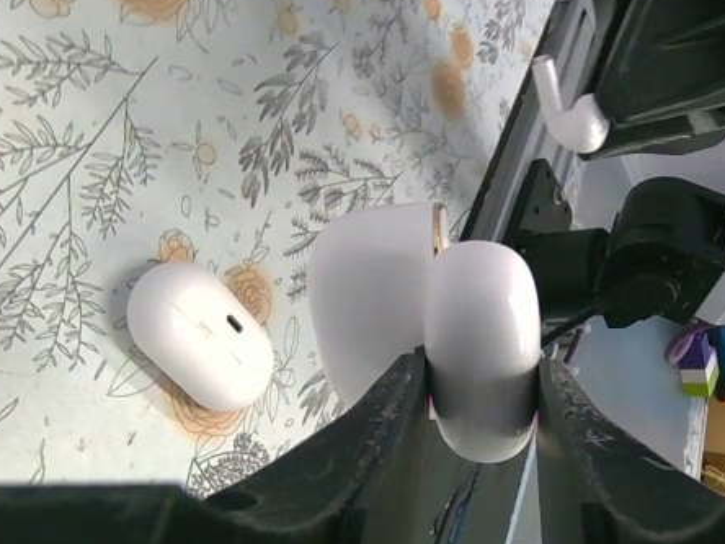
> Is point x=301, y=371 nearer to the camera than point x=549, y=445, or the other way round?
point x=549, y=445
> Is point x=275, y=293 nearer to the camera than point x=489, y=370, or the other way round?
point x=489, y=370
> Is point x=172, y=541 nearer to the camera than point x=425, y=74, or the other way round?
point x=172, y=541
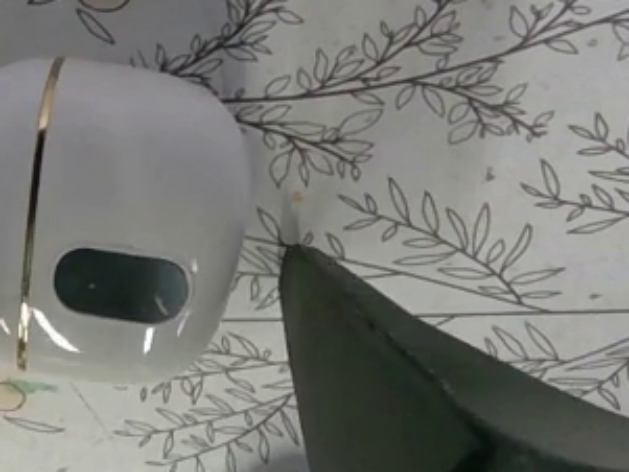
> Is point x=475, y=291 nearer to the camera than point x=86, y=30, or the other way round?
point x=86, y=30
> Is point x=324, y=40 nearer to the camera than point x=235, y=368, or the other way round?
point x=324, y=40
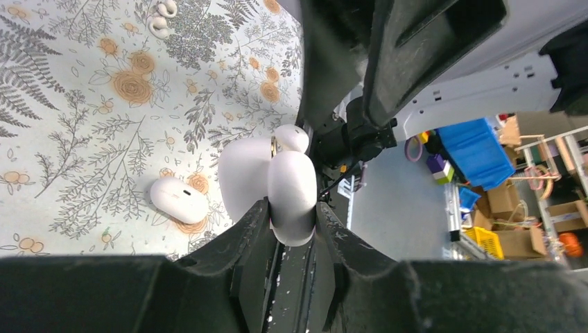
> Is point x=107, y=43 nearer to the camera than point x=40, y=197, or the other way round?
point x=40, y=197
> Is point x=84, y=101 nearer to the camera than point x=240, y=317, or the other way round?
point x=240, y=317
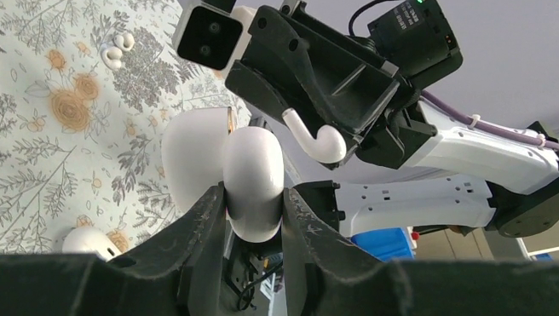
> Is point x=124, y=160 nearer to the camera than point x=388, y=198, or the other way round?
point x=124, y=160
> Is point x=83, y=14 nearer to the camera than point x=381, y=71, or the other way round?
point x=381, y=71
